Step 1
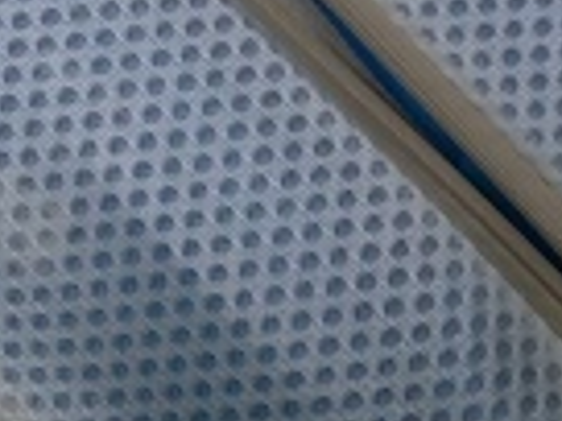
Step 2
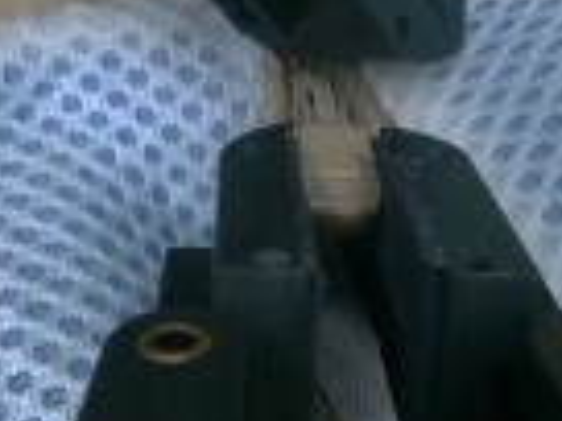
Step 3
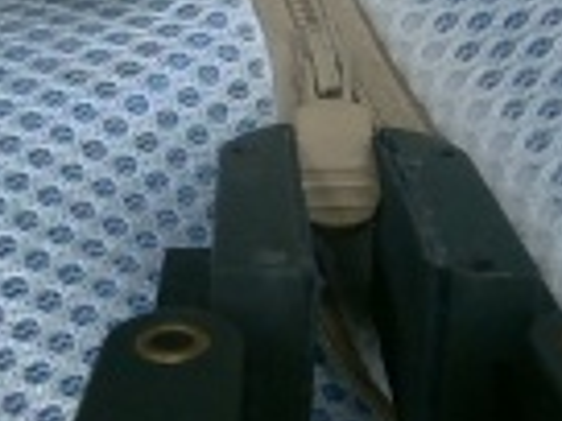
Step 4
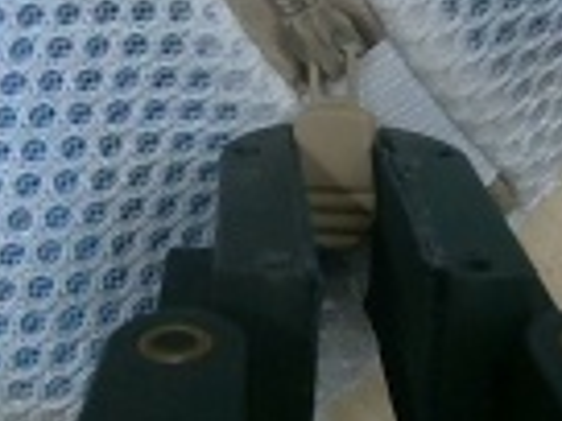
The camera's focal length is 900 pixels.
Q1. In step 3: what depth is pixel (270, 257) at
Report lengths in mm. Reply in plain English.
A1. Its depth is about 71 mm.

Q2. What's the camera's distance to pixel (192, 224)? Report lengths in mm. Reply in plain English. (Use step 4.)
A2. 104 mm or so.

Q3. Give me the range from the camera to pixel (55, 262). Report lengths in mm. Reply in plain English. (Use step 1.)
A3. Pixel (55, 262) sits about 138 mm away.

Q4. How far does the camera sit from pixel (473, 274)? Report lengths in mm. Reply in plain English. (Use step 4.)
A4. Approximately 76 mm.

